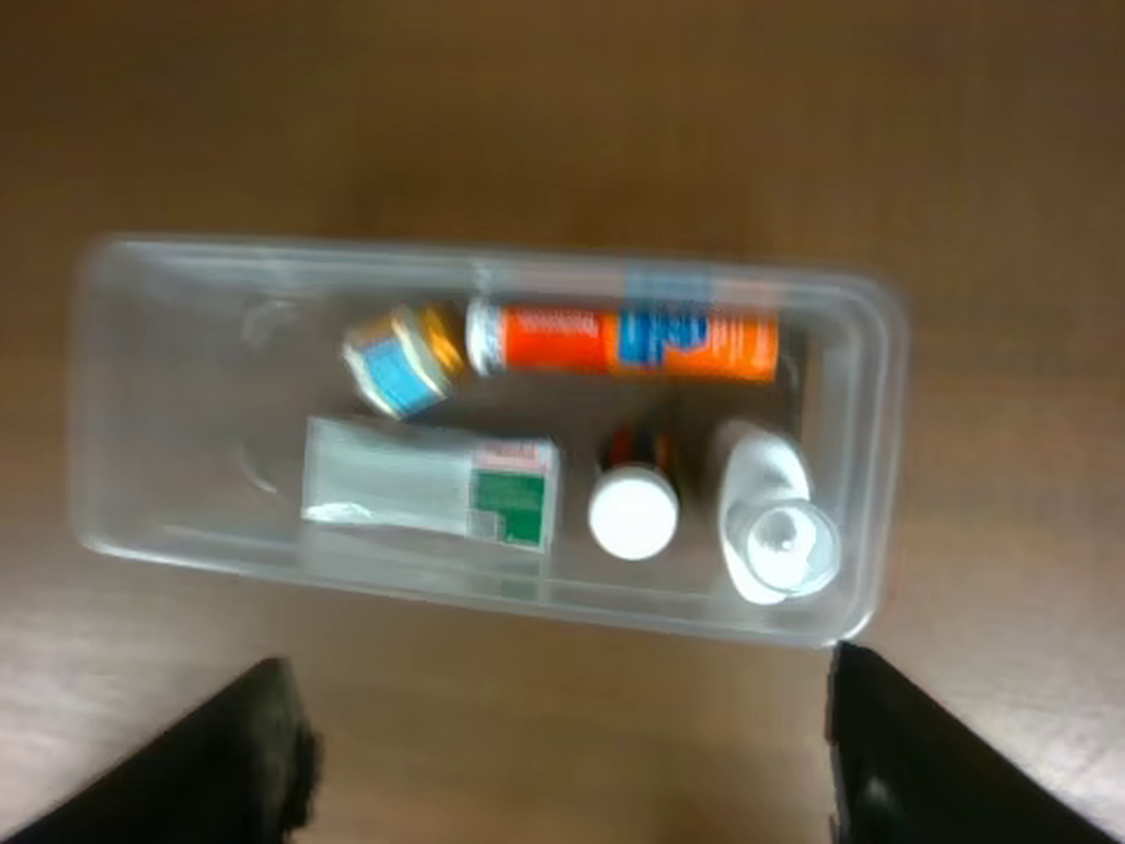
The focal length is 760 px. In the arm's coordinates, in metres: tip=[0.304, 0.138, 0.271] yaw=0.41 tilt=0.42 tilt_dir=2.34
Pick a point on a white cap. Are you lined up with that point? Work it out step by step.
White cap: pixel (636, 502)
Spot straight below the gripper: (611, 503)
Offset right in the image ≈ 0.008 m
Offset up in the image ≈ 0.001 m
Image right, in the arm's axes = (cos(yaw), sin(yaw)) = (cos(0.41), sin(0.41)) = (0.917, 0.399)
Image up, in the arm's axes = (-sin(yaw), cos(yaw)) = (-0.399, 0.917)
Move = offset right · image right + offset up · image up = 0.008 · (0.917, 0.399) + 0.001 · (-0.399, 0.917) = (0.007, 0.004) m
Goal = tip + move = (0.304, 0.138) + (0.007, 0.004) = (0.311, 0.142) m
Length of the move = √(0.007² + 0.004²) = 0.008 m
Lined up (within 0.02 m)? 0.008 < 0.02, so yes
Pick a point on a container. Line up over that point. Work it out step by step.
Container: pixel (214, 317)
Spot straight below the gripper: (611, 503)
Offset right in the image ≈ -0.221 m
Offset up in the image ≈ 0.078 m
Image right, in the arm's axes = (cos(yaw), sin(yaw)) = (cos(0.41), sin(0.41)) = (0.917, 0.399)
Image up, in the arm's axes = (-sin(yaw), cos(yaw)) = (-0.399, 0.917)
Move = offset right · image right + offset up · image up = -0.221 · (0.917, 0.399) + 0.078 · (-0.399, 0.917) = (-0.234, -0.017) m
Goal = tip + move = (0.304, 0.138) + (-0.234, -0.017) = (0.070, 0.121) m
Length of the move = √((-0.234)² + (-0.017)²) = 0.235 m
Lined up to begin with (within 0.02 m)? 0.235 ≥ 0.02, so no
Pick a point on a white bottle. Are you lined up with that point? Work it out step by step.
White bottle: pixel (776, 531)
Spot straight below the gripper: (611, 503)
Offset right in the image ≈ 0.054 m
Offset up in the image ≈ -0.007 m
Image right, in the arm's axes = (cos(yaw), sin(yaw)) = (cos(0.41), sin(0.41)) = (0.917, 0.399)
Image up, in the arm's axes = (-sin(yaw), cos(yaw)) = (-0.399, 0.917)
Move = offset right · image right + offset up · image up = 0.054 · (0.917, 0.399) + (-0.007) · (-0.399, 0.917) = (0.052, 0.015) m
Goal = tip + move = (0.304, 0.138) + (0.052, 0.015) = (0.356, 0.153) m
Length of the move = √(0.052² + 0.015²) = 0.054 m
Lined up (within 0.02 m)? 0.054 ≥ 0.02, so no
